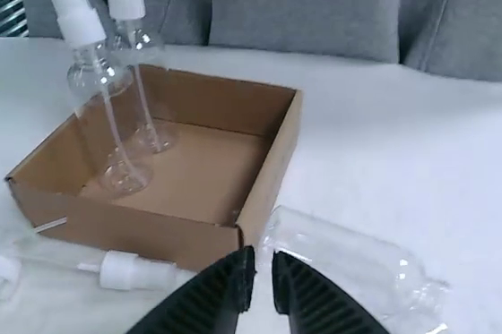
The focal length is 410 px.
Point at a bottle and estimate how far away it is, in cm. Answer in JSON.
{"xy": [102, 87], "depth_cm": 26.9}
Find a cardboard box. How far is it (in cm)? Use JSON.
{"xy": [205, 205], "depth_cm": 31.0}
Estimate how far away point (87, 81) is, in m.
0.262
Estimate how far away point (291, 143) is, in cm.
33.3
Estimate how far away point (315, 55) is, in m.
0.483
